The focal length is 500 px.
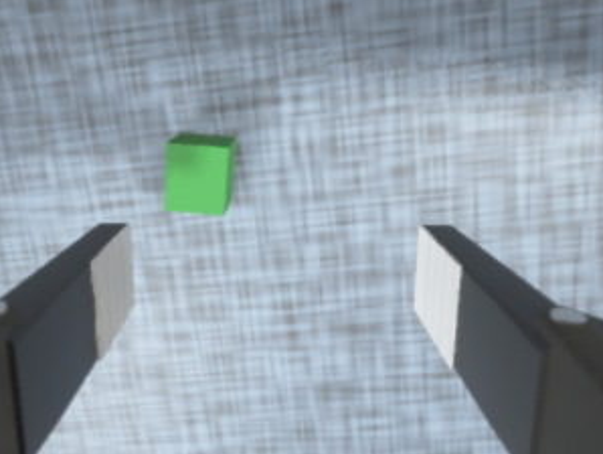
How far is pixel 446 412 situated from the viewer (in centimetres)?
37.0

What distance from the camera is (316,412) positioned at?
37.1 cm

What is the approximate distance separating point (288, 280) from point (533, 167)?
0.542 feet

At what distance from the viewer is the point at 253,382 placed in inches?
14.28

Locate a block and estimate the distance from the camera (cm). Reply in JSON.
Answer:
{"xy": [199, 173], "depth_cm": 27.5}

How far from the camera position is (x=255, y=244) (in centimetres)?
32.9

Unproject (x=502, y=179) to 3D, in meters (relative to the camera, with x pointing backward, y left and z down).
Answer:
(-0.316, -0.121, -0.030)

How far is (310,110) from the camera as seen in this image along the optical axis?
0.301 metres

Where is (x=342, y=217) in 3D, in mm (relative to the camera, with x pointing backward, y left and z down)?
(-323, -25, -7)

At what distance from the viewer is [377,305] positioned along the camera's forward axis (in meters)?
0.343

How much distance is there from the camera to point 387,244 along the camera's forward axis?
0.329m

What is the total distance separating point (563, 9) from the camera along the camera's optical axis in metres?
0.284
